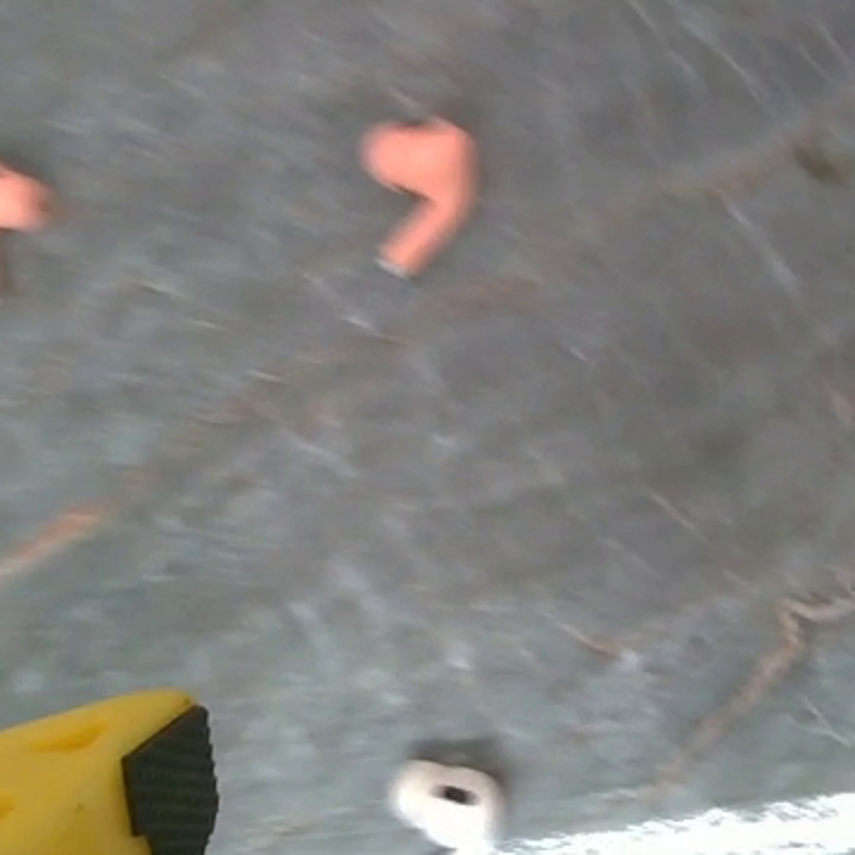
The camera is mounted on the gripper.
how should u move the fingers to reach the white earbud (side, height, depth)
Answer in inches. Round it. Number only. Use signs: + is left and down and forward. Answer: (1, 3, 2)
